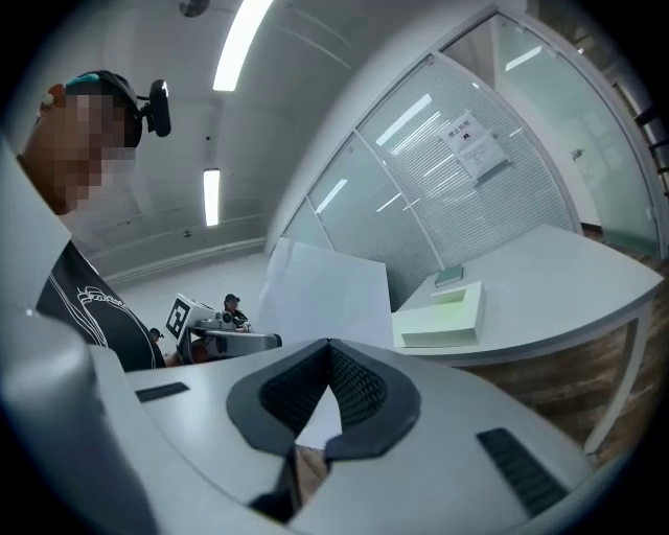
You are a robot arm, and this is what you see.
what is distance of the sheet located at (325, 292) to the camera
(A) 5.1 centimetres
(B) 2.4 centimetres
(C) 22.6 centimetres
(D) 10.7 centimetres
(C)
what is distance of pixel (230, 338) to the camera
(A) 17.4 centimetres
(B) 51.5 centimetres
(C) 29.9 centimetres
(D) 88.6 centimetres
(A)
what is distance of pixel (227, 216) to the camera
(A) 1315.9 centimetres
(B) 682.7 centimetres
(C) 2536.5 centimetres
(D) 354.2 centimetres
(D)
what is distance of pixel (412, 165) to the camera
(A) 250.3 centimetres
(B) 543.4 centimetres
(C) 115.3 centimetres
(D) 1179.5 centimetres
(C)
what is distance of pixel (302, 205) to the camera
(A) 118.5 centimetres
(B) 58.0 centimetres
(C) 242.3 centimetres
(C)
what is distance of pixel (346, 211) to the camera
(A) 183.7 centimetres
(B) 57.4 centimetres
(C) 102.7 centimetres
(A)
